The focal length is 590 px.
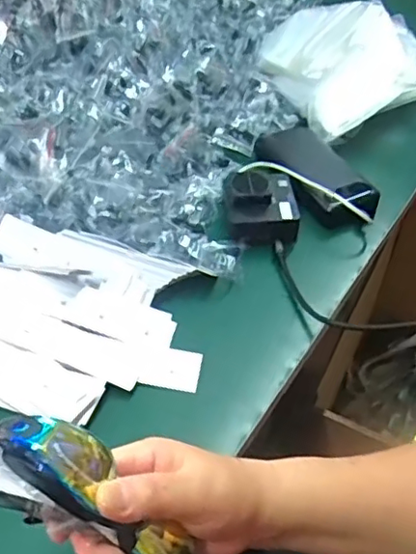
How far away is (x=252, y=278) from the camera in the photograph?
57.9cm

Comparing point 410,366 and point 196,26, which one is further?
point 410,366

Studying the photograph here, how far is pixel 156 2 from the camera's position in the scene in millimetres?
790

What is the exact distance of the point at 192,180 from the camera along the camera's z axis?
0.651 metres

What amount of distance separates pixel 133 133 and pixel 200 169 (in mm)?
87

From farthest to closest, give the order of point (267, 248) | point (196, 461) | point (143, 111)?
point (143, 111) → point (267, 248) → point (196, 461)

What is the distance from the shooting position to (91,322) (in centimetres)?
51.3

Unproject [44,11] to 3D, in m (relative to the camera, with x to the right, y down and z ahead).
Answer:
(-0.194, -0.317, 0.707)

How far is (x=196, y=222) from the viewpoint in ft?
2.038

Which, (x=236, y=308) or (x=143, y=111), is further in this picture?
(x=143, y=111)

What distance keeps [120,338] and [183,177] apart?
23.7 centimetres

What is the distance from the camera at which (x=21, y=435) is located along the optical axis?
312mm

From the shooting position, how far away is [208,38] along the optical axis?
798 millimetres

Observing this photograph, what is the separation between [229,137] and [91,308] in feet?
1.011

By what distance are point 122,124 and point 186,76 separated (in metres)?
0.138

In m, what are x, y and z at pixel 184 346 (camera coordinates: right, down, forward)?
(-0.020, 0.060, 0.512)

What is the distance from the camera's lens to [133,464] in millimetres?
357

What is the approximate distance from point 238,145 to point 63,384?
0.378 m

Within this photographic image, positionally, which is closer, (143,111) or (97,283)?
(97,283)

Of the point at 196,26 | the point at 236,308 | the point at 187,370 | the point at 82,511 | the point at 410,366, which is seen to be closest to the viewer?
the point at 82,511

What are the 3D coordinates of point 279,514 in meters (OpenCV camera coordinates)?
(0.045, 0.151, 0.375)

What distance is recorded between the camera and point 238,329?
21.13 inches

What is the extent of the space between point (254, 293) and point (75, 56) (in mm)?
375
